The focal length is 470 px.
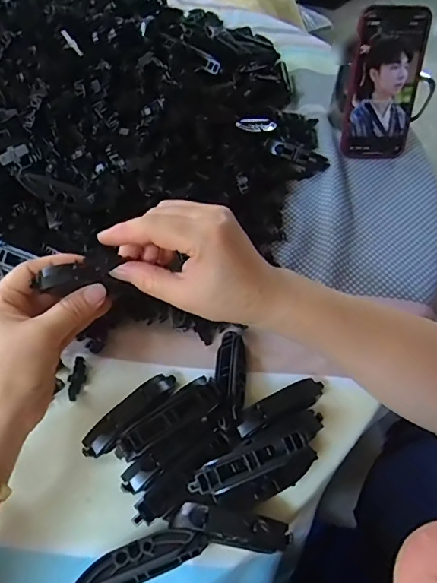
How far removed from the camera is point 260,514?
0.305 m

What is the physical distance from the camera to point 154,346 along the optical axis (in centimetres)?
39.2

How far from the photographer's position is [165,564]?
284mm

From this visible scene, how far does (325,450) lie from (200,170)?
0.286m

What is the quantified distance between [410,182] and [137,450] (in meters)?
0.419

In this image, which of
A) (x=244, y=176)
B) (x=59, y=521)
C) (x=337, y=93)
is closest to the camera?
(x=59, y=521)

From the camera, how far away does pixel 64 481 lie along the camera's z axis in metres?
0.323

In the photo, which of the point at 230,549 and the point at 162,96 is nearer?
the point at 230,549

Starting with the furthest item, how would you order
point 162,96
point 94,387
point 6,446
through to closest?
point 162,96, point 94,387, point 6,446

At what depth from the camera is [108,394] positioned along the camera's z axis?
0.360 meters

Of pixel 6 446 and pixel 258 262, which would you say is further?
pixel 258 262

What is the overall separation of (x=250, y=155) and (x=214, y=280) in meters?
0.250

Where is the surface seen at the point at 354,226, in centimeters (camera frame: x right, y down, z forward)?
(14.1, -6.7, 48.3)

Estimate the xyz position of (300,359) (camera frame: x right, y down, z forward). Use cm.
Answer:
(6.7, 5.5, 38.1)

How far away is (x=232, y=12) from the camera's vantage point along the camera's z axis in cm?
84.4

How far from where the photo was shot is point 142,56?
0.460 meters

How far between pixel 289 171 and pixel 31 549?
43.0 cm

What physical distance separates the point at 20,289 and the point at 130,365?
10.9 cm

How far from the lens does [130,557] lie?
0.929ft

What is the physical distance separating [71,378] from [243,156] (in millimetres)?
282

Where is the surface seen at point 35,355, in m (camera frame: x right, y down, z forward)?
(-0.111, 0.038, 0.284)

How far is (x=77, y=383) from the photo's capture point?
36.1cm

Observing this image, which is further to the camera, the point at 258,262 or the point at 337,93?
the point at 337,93
